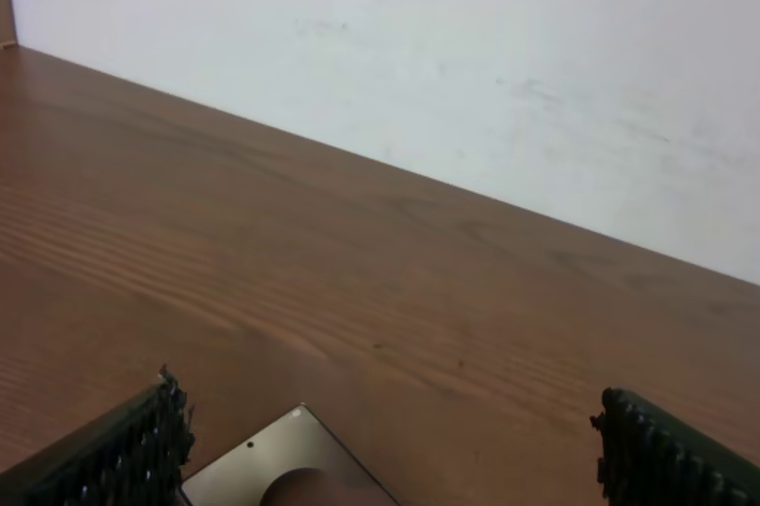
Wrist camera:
Compared with the jaws, the phone near (283,448) is off to the left.
The phone near (283,448) is at a depth of 24.8 centimeters.
In the wrist camera frame, the gripper points at the phone near (283,448) by going down.
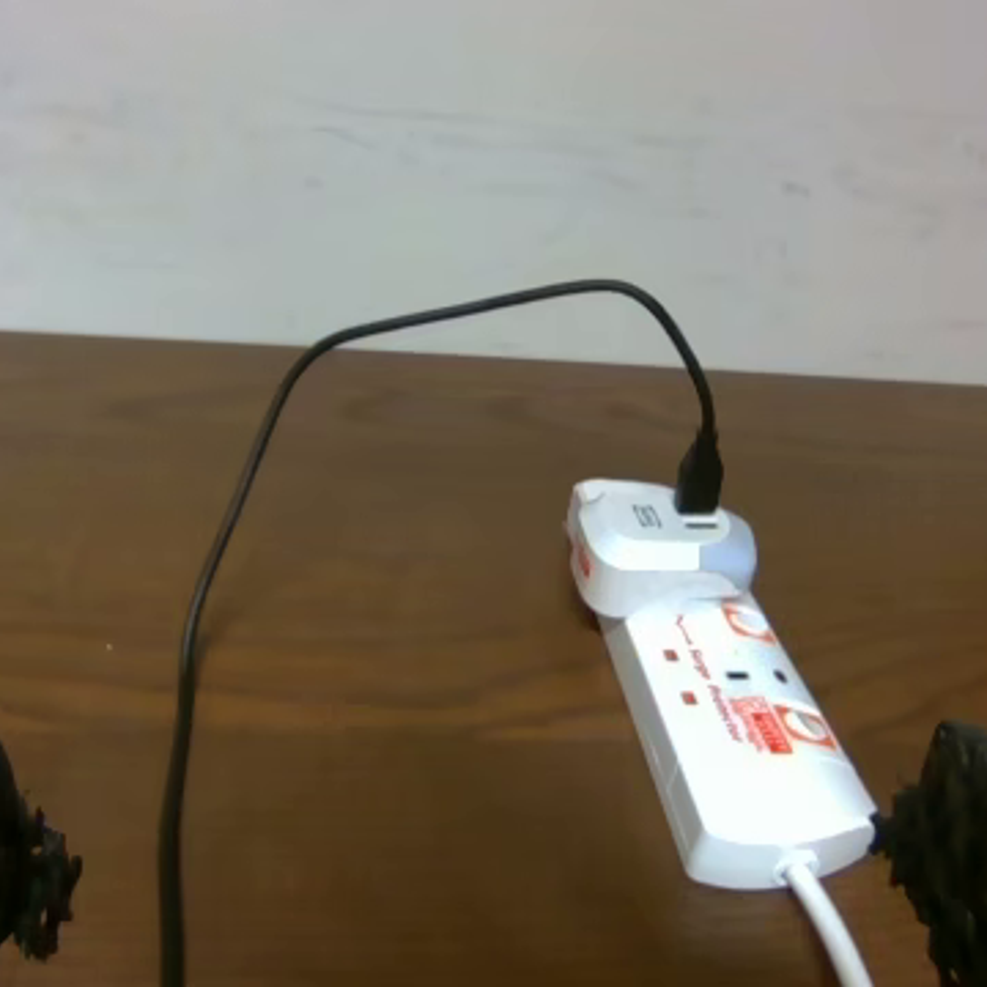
The strip near (472,906) is at a depth of 26.5 centimeters.
In the wrist camera frame, the gripper points at the strip near (472,906) by going down.
